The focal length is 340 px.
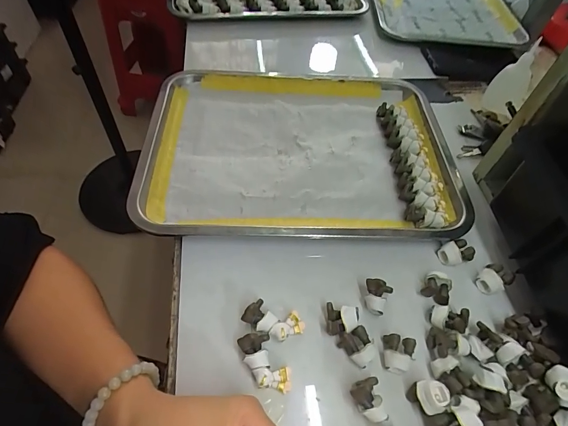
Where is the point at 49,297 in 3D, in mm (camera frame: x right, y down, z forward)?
(-187, 68, 276)

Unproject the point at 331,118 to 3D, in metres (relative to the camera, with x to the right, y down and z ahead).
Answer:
(0.063, -0.126, 0.457)

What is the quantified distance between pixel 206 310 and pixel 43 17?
2.702m

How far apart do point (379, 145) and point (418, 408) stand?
0.285 metres

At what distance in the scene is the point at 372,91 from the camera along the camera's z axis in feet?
1.606

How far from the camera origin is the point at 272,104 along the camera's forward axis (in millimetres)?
462

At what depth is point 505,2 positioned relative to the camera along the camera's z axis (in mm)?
681

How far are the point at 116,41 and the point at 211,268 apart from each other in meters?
1.625

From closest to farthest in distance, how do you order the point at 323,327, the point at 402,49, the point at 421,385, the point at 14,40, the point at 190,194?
1. the point at 421,385
2. the point at 323,327
3. the point at 190,194
4. the point at 402,49
5. the point at 14,40

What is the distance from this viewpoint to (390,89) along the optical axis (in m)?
0.489

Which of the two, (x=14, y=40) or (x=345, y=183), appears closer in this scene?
(x=345, y=183)

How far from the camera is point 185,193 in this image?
0.367 metres

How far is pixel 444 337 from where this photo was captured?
0.280m

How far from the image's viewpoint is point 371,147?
42.2cm

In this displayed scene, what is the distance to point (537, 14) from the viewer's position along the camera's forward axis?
23.75 inches

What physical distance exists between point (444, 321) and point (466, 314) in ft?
0.065

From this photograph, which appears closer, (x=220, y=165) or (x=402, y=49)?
(x=220, y=165)

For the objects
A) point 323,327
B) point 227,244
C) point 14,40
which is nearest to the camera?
point 323,327

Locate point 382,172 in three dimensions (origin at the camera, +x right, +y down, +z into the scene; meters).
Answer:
(0.114, -0.047, 0.399)

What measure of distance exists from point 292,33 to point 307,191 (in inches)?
14.59

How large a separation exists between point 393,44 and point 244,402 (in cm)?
61.2

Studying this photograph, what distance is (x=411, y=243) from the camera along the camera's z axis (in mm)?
338

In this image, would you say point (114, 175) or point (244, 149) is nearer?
point (244, 149)
